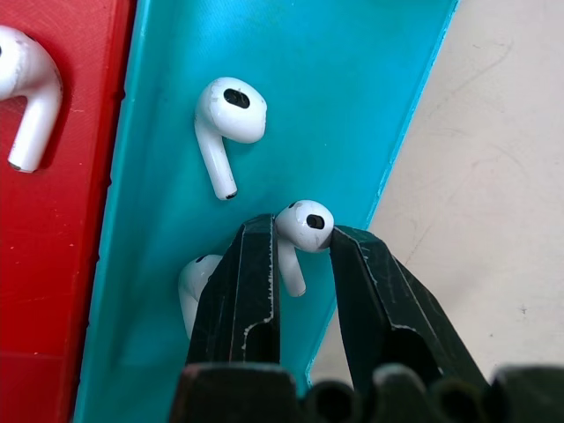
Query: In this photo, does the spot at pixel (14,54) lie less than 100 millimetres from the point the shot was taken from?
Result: Yes
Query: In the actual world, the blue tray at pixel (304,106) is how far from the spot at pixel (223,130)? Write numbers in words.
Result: Twenty-six millimetres
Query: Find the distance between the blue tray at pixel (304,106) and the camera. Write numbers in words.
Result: Ninety-six millimetres
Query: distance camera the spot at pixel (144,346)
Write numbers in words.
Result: One hundred one millimetres
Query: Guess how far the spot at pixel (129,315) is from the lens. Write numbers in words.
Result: Ninety-five millimetres
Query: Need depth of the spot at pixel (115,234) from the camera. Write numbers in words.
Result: Seventy-two millimetres
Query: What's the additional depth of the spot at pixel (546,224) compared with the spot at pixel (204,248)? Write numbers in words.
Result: Twenty-eight millimetres
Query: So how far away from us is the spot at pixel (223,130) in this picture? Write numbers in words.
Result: Eighty-four millimetres
